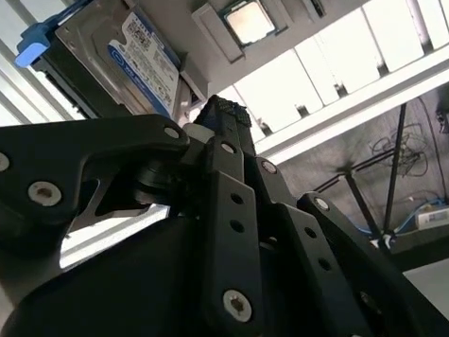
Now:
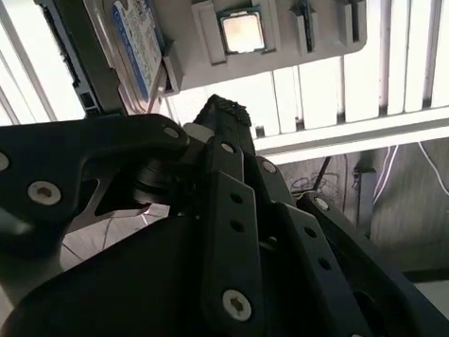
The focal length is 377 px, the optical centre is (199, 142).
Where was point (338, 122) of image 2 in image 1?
[382, 75]
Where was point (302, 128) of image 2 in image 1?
[345, 93]
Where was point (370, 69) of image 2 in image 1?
[397, 9]
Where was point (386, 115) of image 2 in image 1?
[432, 50]
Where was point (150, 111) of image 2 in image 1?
hidden
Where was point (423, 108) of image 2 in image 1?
out of view
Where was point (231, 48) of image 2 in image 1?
[243, 41]
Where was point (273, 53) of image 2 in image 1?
[287, 30]
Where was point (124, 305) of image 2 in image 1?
on the gripper
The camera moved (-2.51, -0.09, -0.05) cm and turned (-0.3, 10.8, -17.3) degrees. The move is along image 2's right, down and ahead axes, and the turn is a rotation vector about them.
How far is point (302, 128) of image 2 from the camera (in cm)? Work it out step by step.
Match in image 1: (345, 93)
Lens distortion: small
Corrected for the turn = (345, 93) rotated by (0.3, -10.8, 17.3) degrees = (277, 127)
Shift in x = 277 - 302 = -25 px
Pixels from centre = 277 - 199 = 78 px
Depth = (focal length * move right - pixels from centre * move ahead) / shift = (377 * (-2.51) - 78 * (-0.05)) / (-25) = (-946.27 - (-3.9)) / (-25) = -942.37 / (-25) = 37.7 cm
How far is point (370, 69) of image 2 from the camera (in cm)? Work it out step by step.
Match in image 1: (397, 9)
Lens distortion: small
Corrected for the turn = (397, 9) rotated by (0.3, -10.8, 17.3) degrees = (342, 67)
Shift in x = 342 - 370 = -28 px
Pixels from centre = 342 - 199 = 143 px
Depth = (focal length * move right - pixels from centre * move ahead) / shift = (377 * (-2.51) - 143 * (-0.05)) / (-28) = (-946.27 - (-7.15)) / (-28) = -939.12 / (-28) = 33.5 cm
